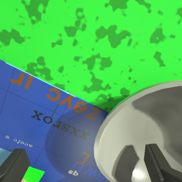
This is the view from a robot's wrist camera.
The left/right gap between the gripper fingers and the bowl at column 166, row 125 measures 2.7 in to the right.
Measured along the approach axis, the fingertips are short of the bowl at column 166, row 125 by 0.4 in.
